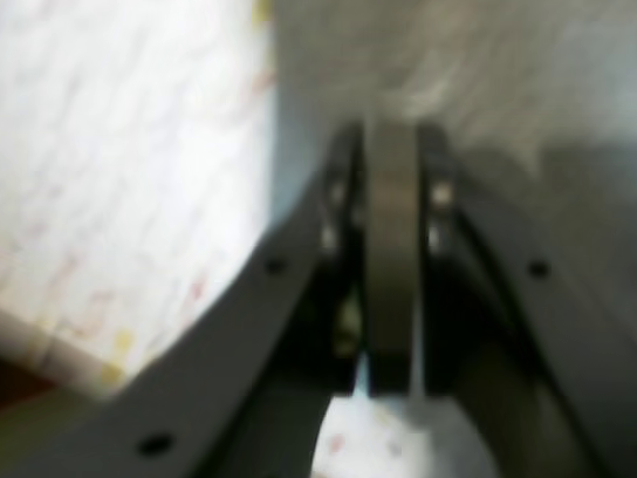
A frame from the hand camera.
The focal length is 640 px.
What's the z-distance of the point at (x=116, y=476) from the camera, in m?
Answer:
Roughly 0.058 m.
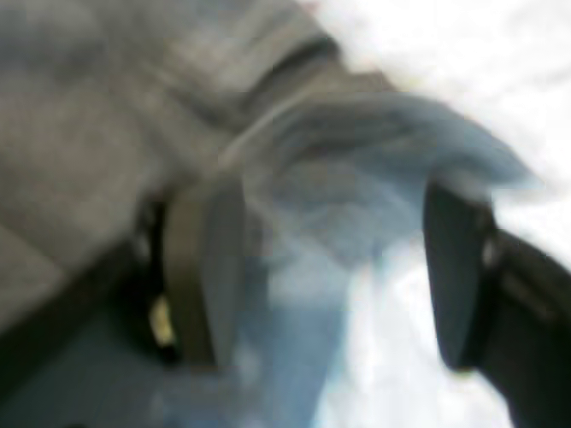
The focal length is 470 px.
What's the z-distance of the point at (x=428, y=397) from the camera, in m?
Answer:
Roughly 0.223 m.
